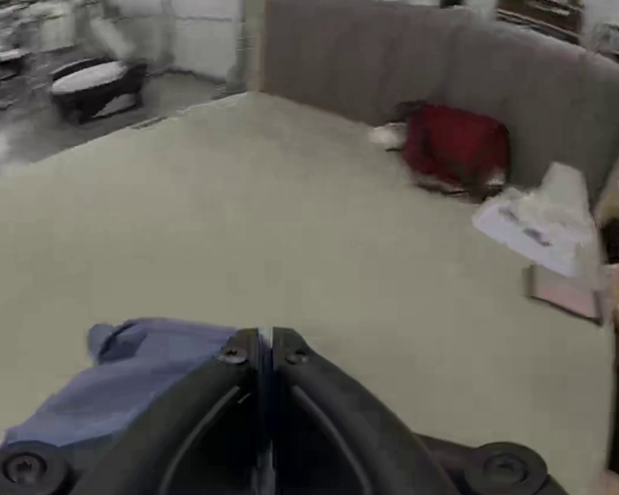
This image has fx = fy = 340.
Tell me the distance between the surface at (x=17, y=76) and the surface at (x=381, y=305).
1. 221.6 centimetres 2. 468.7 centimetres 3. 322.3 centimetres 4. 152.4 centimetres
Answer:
2
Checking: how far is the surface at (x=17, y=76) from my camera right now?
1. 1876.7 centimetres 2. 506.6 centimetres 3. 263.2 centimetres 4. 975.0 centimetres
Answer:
3
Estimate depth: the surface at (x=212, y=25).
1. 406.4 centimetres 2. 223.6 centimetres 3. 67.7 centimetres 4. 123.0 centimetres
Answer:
2
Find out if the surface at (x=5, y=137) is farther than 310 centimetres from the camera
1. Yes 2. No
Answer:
2
